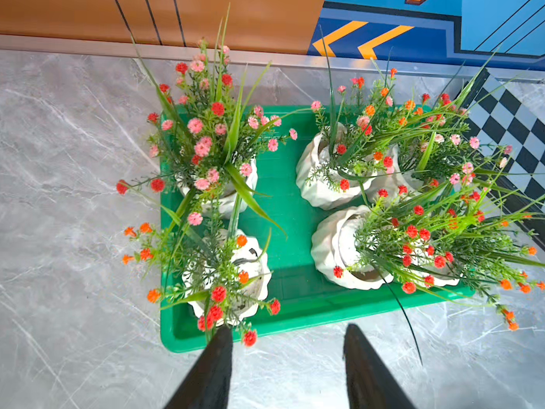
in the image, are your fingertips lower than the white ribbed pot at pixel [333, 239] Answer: yes
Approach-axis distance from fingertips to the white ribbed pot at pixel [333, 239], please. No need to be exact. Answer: approximately 17 cm
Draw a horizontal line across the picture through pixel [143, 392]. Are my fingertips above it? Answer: yes
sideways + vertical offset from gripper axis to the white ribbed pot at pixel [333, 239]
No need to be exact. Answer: right 5 cm and down 8 cm
